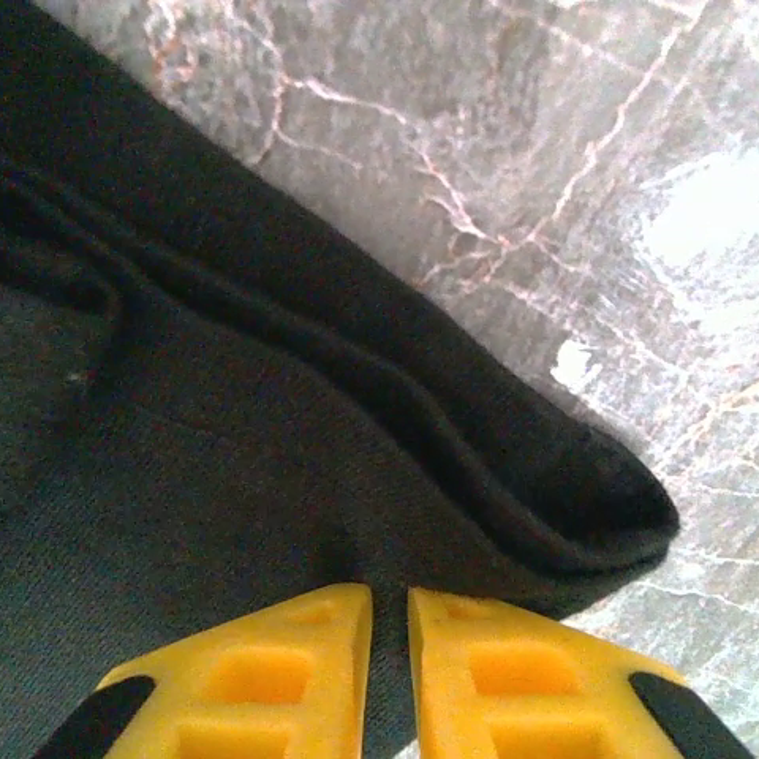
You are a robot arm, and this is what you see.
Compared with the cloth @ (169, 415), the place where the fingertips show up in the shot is lower.
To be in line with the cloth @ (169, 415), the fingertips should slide 1 inch to the left.
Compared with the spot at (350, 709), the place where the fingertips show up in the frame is higher.
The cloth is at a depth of 3 inches.
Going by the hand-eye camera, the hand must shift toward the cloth up.
